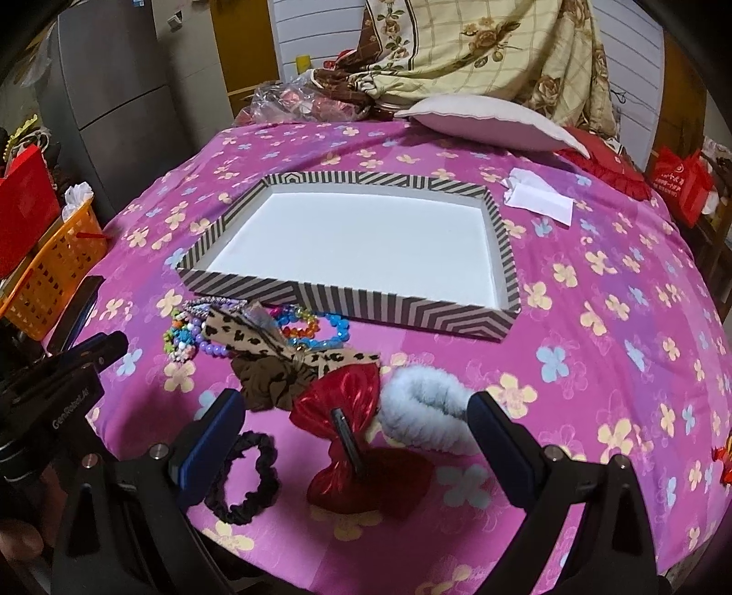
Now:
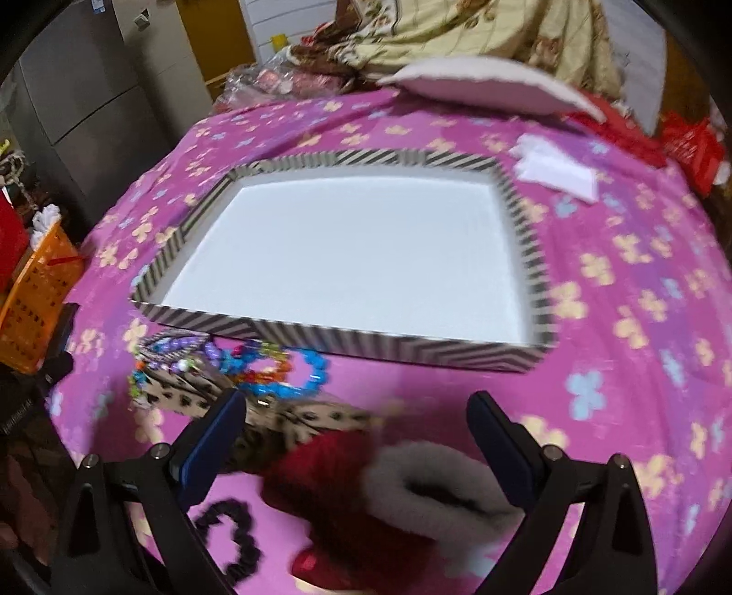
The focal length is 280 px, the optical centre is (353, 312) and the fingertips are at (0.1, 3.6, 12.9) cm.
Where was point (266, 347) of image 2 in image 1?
[300, 311]
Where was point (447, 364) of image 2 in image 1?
[441, 328]
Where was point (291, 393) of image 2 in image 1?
[319, 344]
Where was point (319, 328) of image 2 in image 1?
[347, 289]
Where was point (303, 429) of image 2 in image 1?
[332, 364]
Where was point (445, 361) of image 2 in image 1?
[439, 323]
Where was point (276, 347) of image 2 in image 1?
[309, 311]
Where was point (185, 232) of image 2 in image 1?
[226, 222]
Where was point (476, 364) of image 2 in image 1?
[462, 328]
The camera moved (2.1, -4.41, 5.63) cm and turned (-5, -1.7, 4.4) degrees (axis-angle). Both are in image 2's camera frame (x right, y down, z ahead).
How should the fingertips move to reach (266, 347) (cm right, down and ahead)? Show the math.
Same point in image 1: (300, 311)
Lens distortion: small
Without the rotation = (300, 311) rotated by (5, 1.7, -4.4) degrees = (308, 290)
Disparity in y = 290 − 347 = -57 px
Pixels from centre = 290 − 312 = -22 px
Depth = (focal length × move down − pixels from centre × move ahead) / disparity = (280 × (-4.41) − (-22) × 5.63) / (-57) = (-1234.8 − (-123.86)) / (-57) = -1110.94 / (-57) = 19.5 cm
Right of the camera ≈ -6.3 cm
Down from the camera ≈ 2.5 cm
From the fingertips = (right, down, depth) − fingertips = (-6.3, 2.5, 19.5) − (0.1, 3.6, 12.9) = (-6.4, -1.1, 6.6) cm
Would the fingertips close on that exact spot? no
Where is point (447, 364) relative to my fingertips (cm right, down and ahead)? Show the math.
Same point in image 1: (441, 328)
Lens distortion: small
Without the rotation = (441, 328) rotated by (5, 1.7, -4.4) degrees = (450, 296)
Disparity in y = 296 − 364 = -68 px
Pixels from centre = 296 − 312 = -16 px
Depth = (focal length × move down − pixels from centre × move ahead) / disparity = (280 × (-4.41) − (-16) × 5.63) / (-68) = (-1234.8 − (-90.08)) / (-68) = -1144.72 / (-68) = 16.8 cm
Right of the camera ≈ 5.9 cm
Down from the camera ≈ 3.3 cm
From the fingertips = (right, down, depth) − fingertips = (5.9, 3.3, 16.8) − (0.1, 3.6, 12.9) = (5.8, -0.3, 3.9) cm
Would the fingertips close on that exact spot? no
